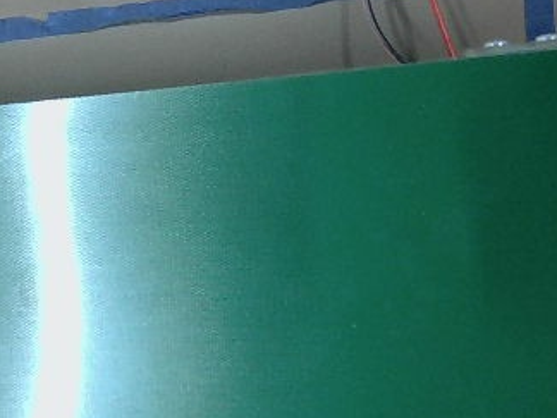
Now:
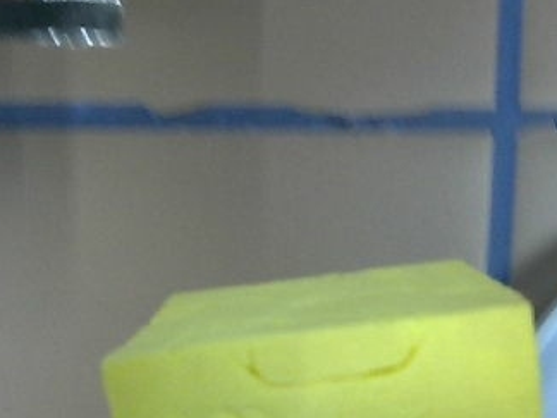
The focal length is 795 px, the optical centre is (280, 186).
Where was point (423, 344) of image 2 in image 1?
out of view
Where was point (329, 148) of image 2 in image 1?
out of view
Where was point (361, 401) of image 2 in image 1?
out of view
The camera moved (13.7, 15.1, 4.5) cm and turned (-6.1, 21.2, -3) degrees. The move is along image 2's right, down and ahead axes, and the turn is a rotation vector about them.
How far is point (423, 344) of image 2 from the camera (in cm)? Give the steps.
Match in image 1: out of view, so can't triangulate
Estimated depth ≈ 11.5 cm
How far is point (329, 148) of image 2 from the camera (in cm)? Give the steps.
Match in image 1: out of view, so can't triangulate
Estimated depth ≈ 29.7 cm
